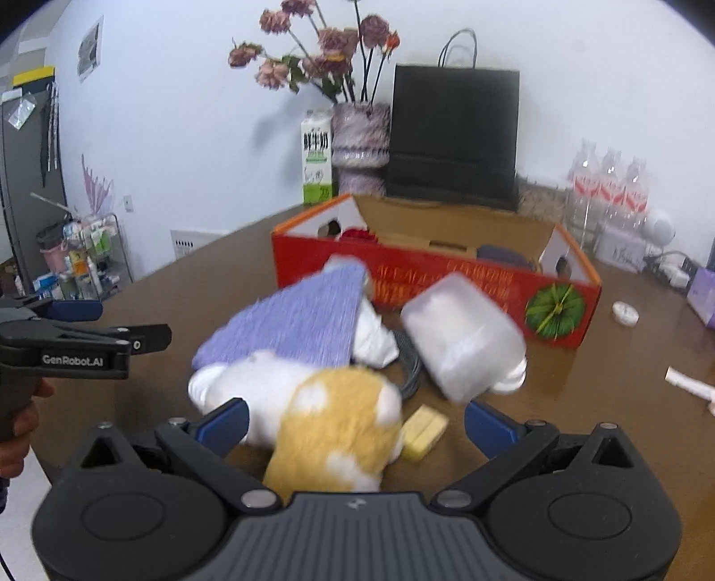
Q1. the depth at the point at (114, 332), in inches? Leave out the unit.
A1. 5.9

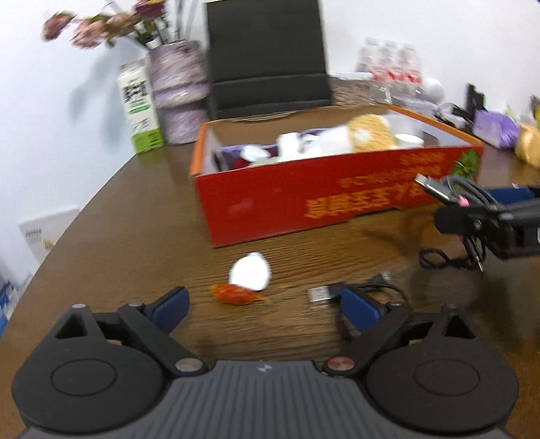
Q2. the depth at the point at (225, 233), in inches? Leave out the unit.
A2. 8.7

